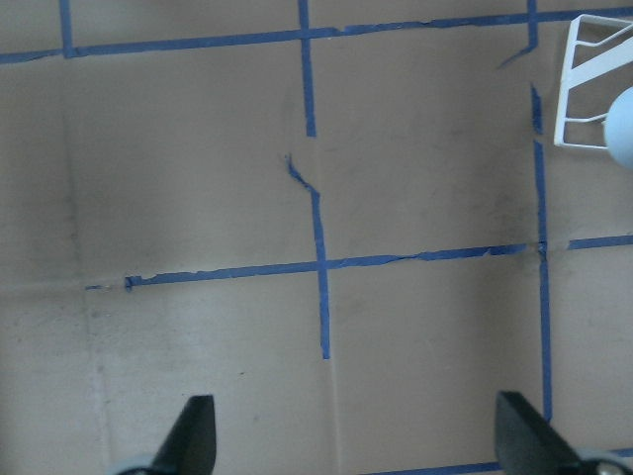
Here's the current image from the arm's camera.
(1) Pixel [609, 64] is how far from the camera?
(A) 40.8 centimeters (B) 19.2 centimeters
Solution: (A)
(2) Estimate depth: pixel [274, 77].
(A) 26.0 centimeters (B) 47.0 centimeters
Solution: (B)
(3) Could you estimate how far pixel [293, 109] is from the camera?
(A) 29.7 centimeters (B) 18.6 centimeters (C) 75.4 centimeters (D) 47.3 centimeters
Solution: (D)
(4) Looking at this photo, what's the depth of pixel [606, 264]?
(A) 49.3 centimeters (B) 216.3 centimeters (C) 103.3 centimeters
Solution: (A)
(5) Tell me how far into the scene pixel [240, 149] sits, measured from the camera.
(A) 27.1 centimeters (B) 47.5 centimeters (C) 83.2 centimeters (D) 145.8 centimeters
Solution: (B)
